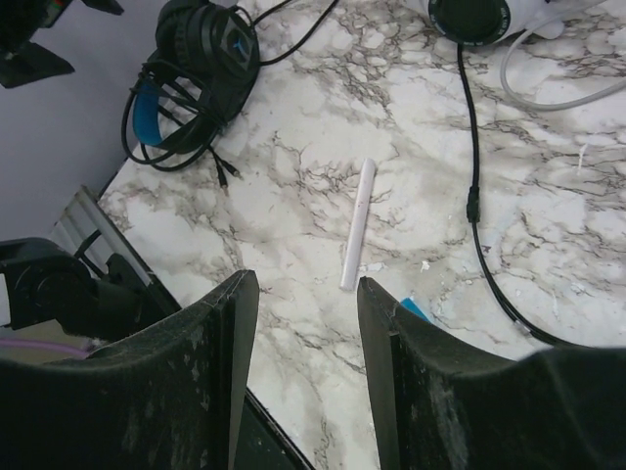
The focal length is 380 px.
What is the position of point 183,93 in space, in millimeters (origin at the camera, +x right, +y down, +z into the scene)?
(-192, -209, 551)

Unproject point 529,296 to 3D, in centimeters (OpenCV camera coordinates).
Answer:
(14.6, 4.0, 26.0)

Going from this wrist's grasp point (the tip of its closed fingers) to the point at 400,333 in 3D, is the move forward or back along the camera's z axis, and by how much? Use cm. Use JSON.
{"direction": "back", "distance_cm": 6.1}

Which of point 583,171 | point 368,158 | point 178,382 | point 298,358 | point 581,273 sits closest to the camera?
point 178,382

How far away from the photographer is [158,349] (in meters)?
0.080

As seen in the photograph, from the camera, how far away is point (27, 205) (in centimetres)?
58.4

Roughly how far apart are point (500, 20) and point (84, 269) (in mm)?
429

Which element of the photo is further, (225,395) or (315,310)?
(315,310)

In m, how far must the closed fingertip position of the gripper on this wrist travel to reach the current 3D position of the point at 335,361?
0.183

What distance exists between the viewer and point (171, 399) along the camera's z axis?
0.075m

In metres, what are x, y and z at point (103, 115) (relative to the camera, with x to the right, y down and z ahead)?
(-0.330, -0.190, 0.589)

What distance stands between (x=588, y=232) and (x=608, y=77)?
12.5cm

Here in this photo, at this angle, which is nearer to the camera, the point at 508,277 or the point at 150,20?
the point at 508,277

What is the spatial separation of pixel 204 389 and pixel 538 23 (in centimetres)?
35.3

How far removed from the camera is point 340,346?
0.314 metres

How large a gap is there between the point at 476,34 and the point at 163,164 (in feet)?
1.355

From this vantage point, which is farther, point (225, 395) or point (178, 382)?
point (225, 395)

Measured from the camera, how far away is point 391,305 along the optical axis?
0.110 m

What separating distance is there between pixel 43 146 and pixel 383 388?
651mm

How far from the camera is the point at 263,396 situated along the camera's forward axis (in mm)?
332

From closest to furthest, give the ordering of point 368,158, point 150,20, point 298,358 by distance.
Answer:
point 298,358 < point 368,158 < point 150,20

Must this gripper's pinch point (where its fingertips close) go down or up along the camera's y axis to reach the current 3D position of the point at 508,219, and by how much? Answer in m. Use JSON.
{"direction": "up", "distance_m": 0.033}

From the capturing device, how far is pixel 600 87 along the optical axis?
0.933ft

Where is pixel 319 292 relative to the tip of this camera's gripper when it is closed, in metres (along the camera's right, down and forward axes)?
(0.009, 0.029, 0.193)

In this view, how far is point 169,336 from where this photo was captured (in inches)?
3.47

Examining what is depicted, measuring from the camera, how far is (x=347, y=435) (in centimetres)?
28.7

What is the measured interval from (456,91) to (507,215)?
0.428ft
